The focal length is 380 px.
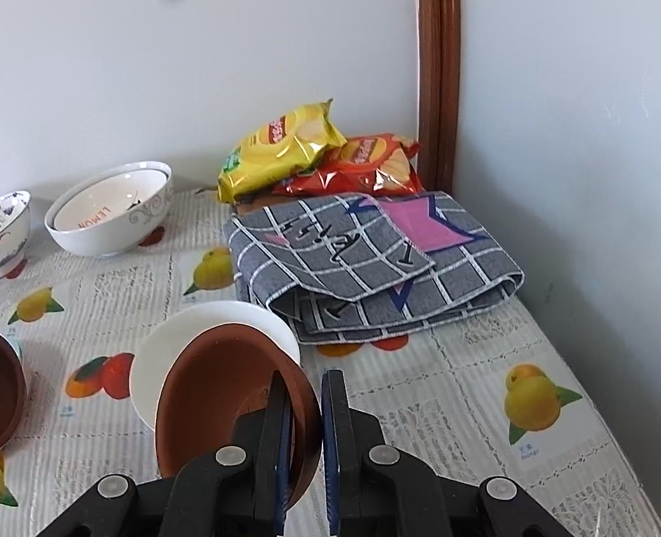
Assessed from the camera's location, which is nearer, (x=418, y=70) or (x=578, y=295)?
(x=578, y=295)

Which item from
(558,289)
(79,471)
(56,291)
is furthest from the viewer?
(558,289)

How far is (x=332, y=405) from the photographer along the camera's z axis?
3.75 inches

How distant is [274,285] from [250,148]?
0.282m

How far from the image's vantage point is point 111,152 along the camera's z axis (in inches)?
20.74

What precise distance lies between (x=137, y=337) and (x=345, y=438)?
0.323 m

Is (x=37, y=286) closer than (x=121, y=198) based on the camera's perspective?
Yes

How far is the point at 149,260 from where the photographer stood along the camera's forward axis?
1.392ft

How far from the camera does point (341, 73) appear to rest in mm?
568

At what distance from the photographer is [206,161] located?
590 millimetres

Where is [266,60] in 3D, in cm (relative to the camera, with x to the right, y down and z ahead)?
(-9.5, -32.5, 52.5)

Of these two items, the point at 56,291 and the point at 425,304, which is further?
the point at 56,291

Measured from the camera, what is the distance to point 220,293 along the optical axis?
388 millimetres

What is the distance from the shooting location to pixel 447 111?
595mm

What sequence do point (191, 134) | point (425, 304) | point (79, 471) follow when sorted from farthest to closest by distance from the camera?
point (191, 134) > point (425, 304) > point (79, 471)

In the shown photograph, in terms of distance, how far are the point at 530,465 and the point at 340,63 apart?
59.6cm

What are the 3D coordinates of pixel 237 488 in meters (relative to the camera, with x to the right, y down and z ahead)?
(-0.019, 0.046, 0.068)

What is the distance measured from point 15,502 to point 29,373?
0.149m

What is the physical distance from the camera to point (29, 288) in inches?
15.78

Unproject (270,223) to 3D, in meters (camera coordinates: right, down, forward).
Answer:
(-0.065, -0.049, 0.408)

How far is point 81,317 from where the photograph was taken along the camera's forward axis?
14.21 inches

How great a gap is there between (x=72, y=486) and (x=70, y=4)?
0.623m

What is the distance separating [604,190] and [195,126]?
580 mm
